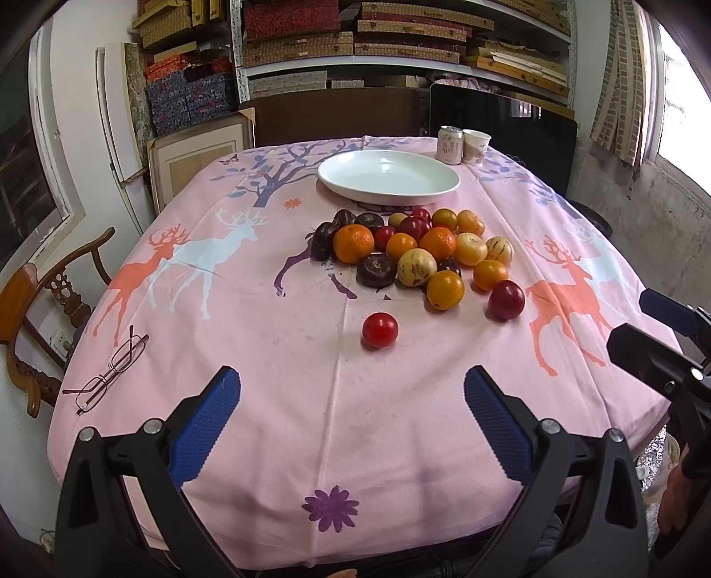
<question>Let me know the depth of the pink deer-print tablecloth near (266, 311). (Unit: mm) No need to be exact. Number only.</question>
<answer>266</answer>
<question>Let me know the depth of the dark red plum near (507, 300). (Unit: mm) No need to be exact. Number only.</question>
<answer>232</answer>
<question>Let me know the depth of point (369, 70). (Unit: mm) No need to be exact. Number only.</question>
<answer>1080</answer>
